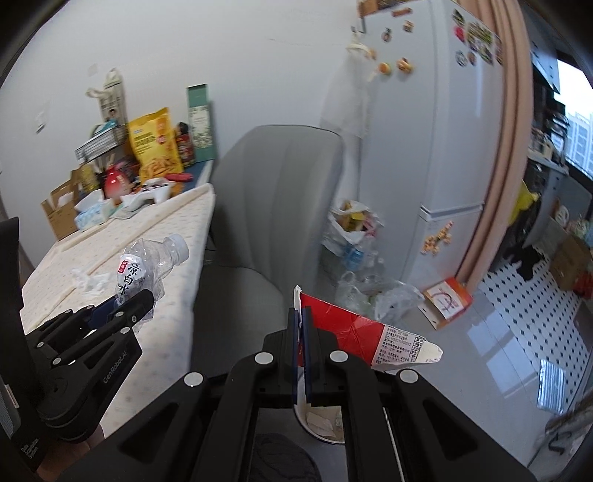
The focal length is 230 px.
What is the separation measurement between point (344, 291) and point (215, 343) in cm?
61.9

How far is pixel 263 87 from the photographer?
82.5 centimetres

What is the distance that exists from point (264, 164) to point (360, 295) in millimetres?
681

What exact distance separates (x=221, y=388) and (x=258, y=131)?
2.304ft

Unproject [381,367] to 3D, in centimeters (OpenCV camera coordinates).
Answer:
(6.3, 8.3, 14.5)

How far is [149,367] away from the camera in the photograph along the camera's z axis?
0.701 feet

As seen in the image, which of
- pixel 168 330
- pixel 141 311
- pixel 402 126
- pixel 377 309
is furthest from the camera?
pixel 377 309

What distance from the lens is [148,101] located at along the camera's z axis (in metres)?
0.71

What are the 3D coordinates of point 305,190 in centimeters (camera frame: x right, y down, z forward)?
(1.9, -13.1, 45.8)

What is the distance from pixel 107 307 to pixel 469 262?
4.703 ft

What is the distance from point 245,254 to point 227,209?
0.17 metres

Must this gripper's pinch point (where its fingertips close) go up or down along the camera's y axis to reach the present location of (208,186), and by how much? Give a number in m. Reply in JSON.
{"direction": "up", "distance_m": 0.227}

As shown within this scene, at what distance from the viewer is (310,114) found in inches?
37.44

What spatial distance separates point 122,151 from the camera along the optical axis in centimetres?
73.9

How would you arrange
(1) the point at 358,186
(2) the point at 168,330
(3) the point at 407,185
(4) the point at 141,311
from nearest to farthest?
(4) the point at 141,311, (2) the point at 168,330, (3) the point at 407,185, (1) the point at 358,186

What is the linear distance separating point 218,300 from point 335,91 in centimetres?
103.7

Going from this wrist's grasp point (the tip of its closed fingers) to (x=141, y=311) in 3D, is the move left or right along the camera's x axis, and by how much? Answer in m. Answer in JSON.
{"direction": "left", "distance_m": 0.122}

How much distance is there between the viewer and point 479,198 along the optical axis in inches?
31.29

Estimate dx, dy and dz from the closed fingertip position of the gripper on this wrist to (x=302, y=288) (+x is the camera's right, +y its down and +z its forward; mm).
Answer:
(11, 36, 350)

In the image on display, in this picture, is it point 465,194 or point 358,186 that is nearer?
point 465,194

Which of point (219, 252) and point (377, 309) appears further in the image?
point (377, 309)

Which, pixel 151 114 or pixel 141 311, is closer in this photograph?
pixel 141 311

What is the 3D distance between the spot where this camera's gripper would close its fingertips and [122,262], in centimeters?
15.3

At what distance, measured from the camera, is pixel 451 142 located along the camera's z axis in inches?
22.63

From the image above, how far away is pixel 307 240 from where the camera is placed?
1.380 ft

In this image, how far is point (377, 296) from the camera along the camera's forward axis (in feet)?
3.07

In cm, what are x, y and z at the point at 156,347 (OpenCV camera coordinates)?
(-18.0, 12.1, 23.7)
